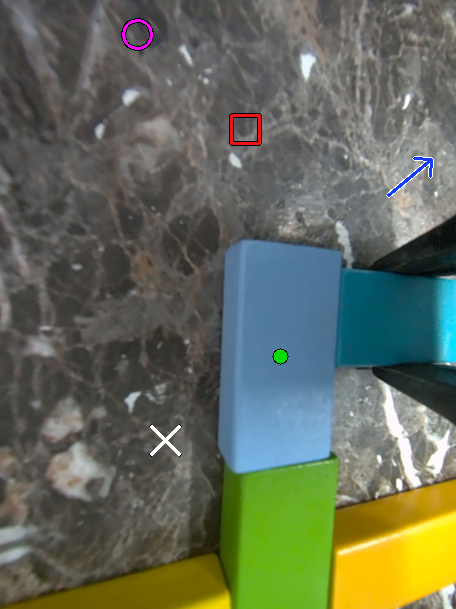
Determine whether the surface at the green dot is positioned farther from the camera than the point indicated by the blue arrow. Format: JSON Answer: {"estimate": false}
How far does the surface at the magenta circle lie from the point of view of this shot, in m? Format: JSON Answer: {"estimate_m": 0.070}
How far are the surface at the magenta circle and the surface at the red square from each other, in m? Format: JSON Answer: {"estimate_m": 0.033}
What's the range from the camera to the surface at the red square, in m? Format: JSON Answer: {"estimate_m": 0.080}
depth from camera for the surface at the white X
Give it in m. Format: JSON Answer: {"estimate_m": 0.071}
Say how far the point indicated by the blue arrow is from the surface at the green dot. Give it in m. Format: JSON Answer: {"estimate_m": 0.101}
